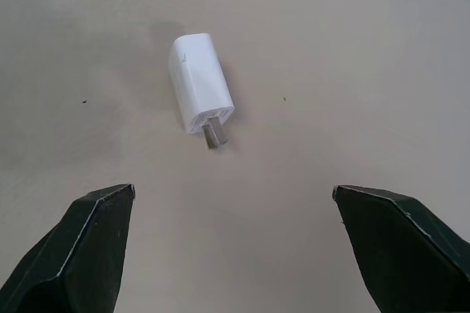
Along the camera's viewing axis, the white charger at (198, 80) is 19.2 centimetres out.
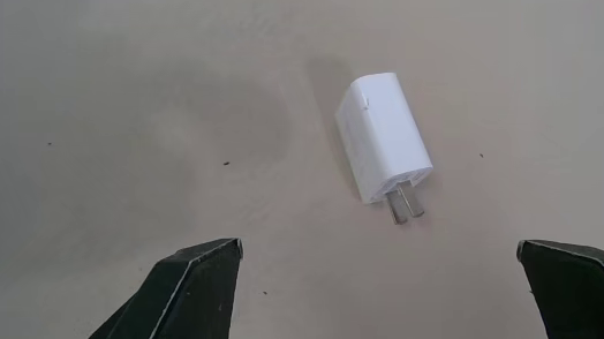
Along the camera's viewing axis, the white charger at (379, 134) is 19.8 centimetres out.
